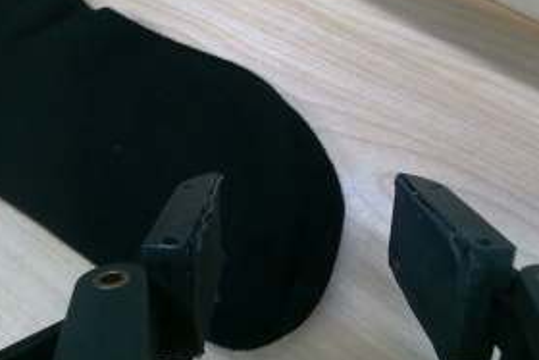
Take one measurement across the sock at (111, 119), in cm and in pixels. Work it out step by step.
Physical size: about 8.6 cm
Edge pixels: (46, 227), (162, 37)
Size in the image = sqrt((162 - 46)^2 + (227 - 37)^2) = 223 px
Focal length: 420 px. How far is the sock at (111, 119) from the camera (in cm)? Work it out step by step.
Depth = focal length * physical size / size in the image = 420 * 8.6 / 223 = 16.2 cm
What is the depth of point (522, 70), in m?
0.146
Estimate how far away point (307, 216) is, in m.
0.139
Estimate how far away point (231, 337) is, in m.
0.133
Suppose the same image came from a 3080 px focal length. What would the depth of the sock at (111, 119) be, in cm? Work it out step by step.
Depth = focal length * physical size / size in the image = 3080 * 8.6 / 223 = 118.8 cm
